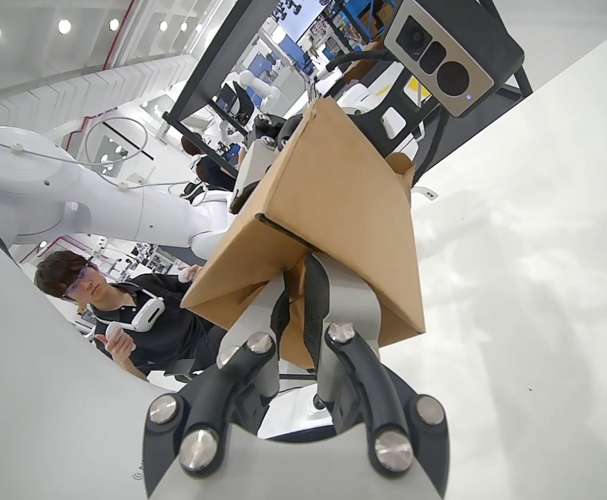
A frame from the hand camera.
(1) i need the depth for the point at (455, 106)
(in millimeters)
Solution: 145
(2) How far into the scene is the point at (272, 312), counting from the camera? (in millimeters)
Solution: 95
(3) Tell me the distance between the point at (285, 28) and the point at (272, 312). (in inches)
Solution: 172.3
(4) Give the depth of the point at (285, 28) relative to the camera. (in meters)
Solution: 3.365
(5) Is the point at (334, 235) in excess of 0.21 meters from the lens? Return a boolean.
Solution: False
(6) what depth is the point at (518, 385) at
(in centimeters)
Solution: 22.2
